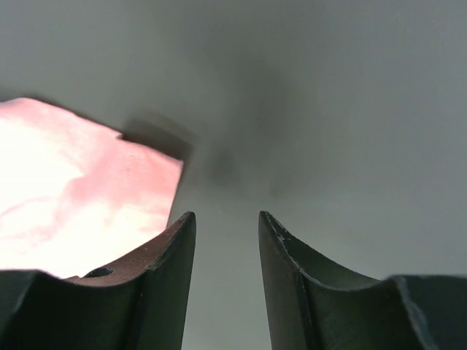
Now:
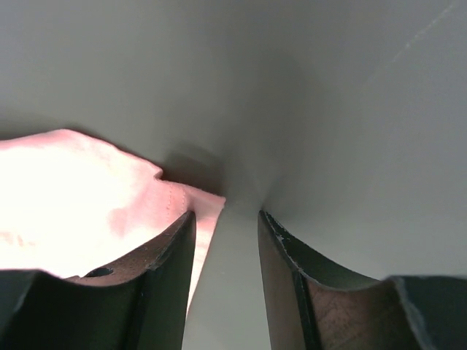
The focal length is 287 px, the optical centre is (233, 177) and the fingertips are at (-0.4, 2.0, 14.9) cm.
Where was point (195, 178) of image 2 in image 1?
[155, 141]
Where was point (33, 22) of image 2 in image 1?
out of view
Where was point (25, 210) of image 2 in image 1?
out of view
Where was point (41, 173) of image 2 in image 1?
out of view
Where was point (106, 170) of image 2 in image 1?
[66, 139]
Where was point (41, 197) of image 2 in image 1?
out of view
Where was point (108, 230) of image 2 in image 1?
[67, 202]
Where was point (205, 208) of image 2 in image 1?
[165, 171]
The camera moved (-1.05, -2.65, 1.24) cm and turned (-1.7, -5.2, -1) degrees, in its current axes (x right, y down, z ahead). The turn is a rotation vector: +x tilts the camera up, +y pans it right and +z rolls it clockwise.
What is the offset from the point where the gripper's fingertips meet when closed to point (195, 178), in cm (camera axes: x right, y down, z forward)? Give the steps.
Same point in image 1: (155, 141)
Lens distortion: small
With the camera's turn undone = (155, 141) rotated by (1.7, 5.2, 1) degrees = (183, 132)
Disparity in y = 132 - 178 = -46 px
Pixels from centre = 132 - 177 = -45 px
Depth = (focal length · move down - pixels from centre · move ahead) / disparity = (287 · (-2.65) - (-45) · 1.24) / (-46) = (-760.55 - (-55.8)) / (-46) = -704.75 / (-46) = 15.3 cm
Right of the camera = (x - centre x) · depth / focal length = (195 - 233) · 15.3 / 287 = -2.0 cm
Down from the camera = (y - centre y) · depth / focal length = (178 - 177) · 15.3 / 287 = 0.1 cm
Offset = (right, down, depth) - fingertips = (-2.0, 0.1, 15.3) - (-0.4, 2.0, 14.9) = (-1.6, -1.9, 0.4) cm
Between the fingers? no
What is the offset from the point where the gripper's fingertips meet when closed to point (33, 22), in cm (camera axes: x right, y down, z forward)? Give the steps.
Same point in image 1: out of view, so can't triangulate
Depth by eye ≈ 14.0 cm
Right of the camera ≈ -9.9 cm
Down from the camera ≈ -7.7 cm
Offset = (right, down, depth) - fingertips = (-9.9, -7.7, 14.0) - (-0.4, 2.0, 14.9) = (-9.5, -9.7, -0.9) cm
Between the fingers? no
